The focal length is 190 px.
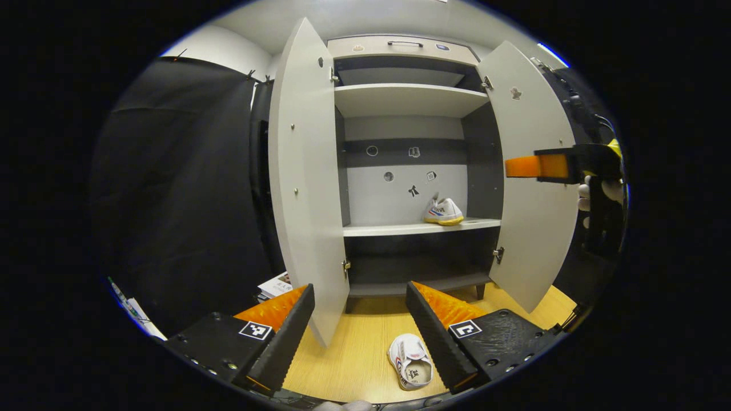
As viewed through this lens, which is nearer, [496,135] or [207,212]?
[496,135]

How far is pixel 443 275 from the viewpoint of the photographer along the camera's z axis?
0.501 meters

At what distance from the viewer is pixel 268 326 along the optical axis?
0.221 ft

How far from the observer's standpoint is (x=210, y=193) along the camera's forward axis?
0.618m

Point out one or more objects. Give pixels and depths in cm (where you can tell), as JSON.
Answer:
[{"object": "handle", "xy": [404, 43]}, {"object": "wooden floor", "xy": [354, 354]}, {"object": "shoe cabinet", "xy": [408, 100], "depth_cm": 47.4}]

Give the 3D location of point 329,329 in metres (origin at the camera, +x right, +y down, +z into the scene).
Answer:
(-0.070, 0.275, 0.285)

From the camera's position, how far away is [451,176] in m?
0.667

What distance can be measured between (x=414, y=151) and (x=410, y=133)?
0.087m

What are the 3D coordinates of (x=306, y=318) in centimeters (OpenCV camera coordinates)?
(-4.5, 9.8, 11.3)

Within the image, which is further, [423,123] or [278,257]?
[278,257]

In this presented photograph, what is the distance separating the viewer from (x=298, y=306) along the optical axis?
10.3 cm

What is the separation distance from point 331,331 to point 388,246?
0.455 meters

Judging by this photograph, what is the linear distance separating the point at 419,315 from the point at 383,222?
2.043ft

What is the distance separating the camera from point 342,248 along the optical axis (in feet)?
1.481

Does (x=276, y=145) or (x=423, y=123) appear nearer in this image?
(x=276, y=145)

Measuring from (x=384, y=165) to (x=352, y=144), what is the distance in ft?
0.511

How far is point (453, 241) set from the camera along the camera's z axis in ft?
2.251

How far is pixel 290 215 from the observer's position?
0.206 m
